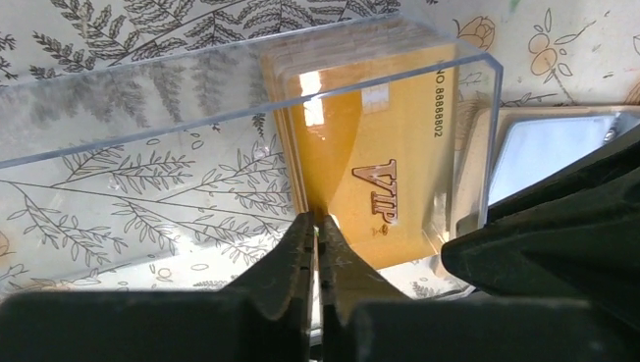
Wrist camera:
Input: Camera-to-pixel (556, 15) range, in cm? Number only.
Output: 17.5
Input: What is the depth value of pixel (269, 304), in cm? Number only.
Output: 7.4
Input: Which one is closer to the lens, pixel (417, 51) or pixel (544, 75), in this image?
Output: pixel (417, 51)
